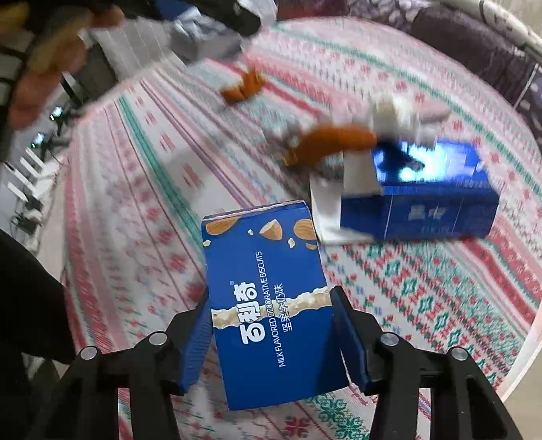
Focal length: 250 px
Of the point at (x=325, y=339) and the point at (x=252, y=136), nearest the camera position is the point at (x=325, y=339).
Looking through the camera, the point at (x=333, y=52) is about 29.6 cm away.
Of the point at (x=425, y=97) and the point at (x=477, y=315), the camera is farther from the point at (x=425, y=97).
Judging by eye, the point at (x=426, y=236) is 15.2 cm from the camera.
The camera is separated from the point at (x=164, y=248) by 18.6 cm.
The actual distance between the point at (x=477, y=315) and the point at (x=164, y=248) is close to 25.1 cm.
